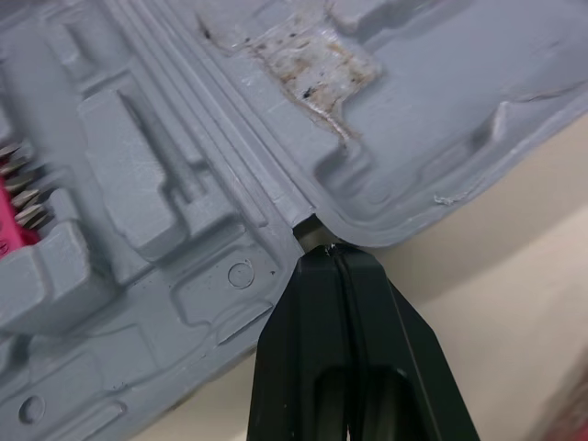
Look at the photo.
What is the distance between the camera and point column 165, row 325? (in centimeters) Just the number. 10.5
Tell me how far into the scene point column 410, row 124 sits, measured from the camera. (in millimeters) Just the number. 114
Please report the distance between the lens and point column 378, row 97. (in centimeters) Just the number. 11.8
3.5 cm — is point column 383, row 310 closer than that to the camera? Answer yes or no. No.
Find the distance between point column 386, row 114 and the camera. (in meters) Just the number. 0.116
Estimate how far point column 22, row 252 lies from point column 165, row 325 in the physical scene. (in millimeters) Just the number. 45
